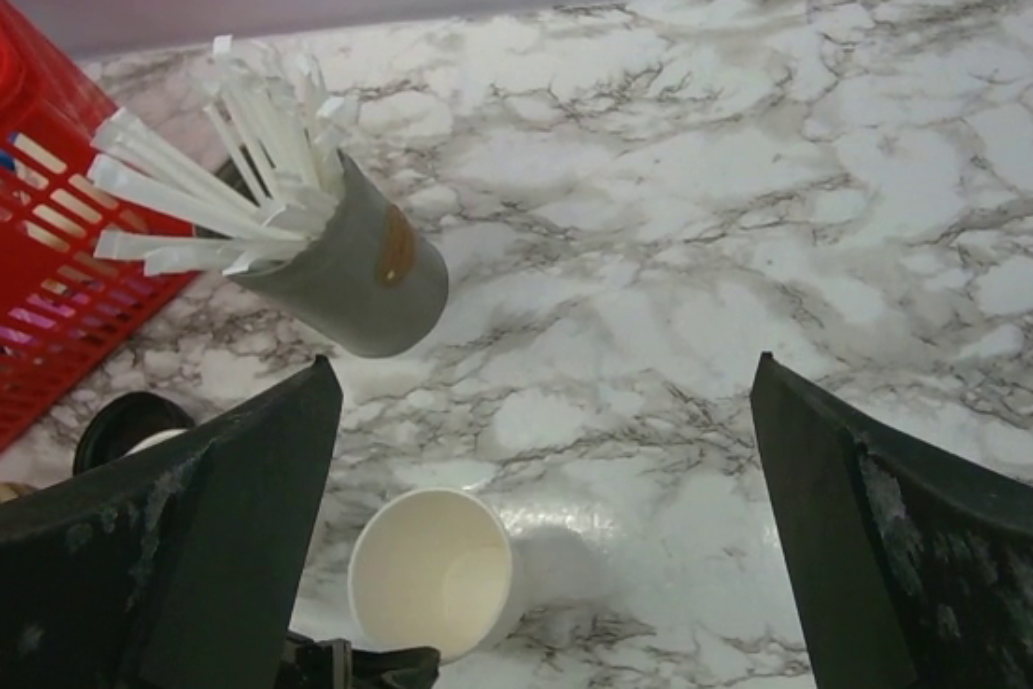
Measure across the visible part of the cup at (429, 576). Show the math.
True size ≈ 10.0 cm
Opposite edges: (351, 607), (510, 546)
Size in pixels = √((510 - 351)² + (607 - 546)²) = 170 px
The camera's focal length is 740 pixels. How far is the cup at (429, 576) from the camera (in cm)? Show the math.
Depth = focal length · true size / size in pixels = 740 · 10.0 / 170 = 43.5 cm
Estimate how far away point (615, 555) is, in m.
0.465
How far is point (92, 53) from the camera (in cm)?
79.3
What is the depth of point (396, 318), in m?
0.522
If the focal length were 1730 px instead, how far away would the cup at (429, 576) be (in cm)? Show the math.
Depth = focal length · true size / size in pixels = 1730 · 10.0 / 170 = 101.8 cm
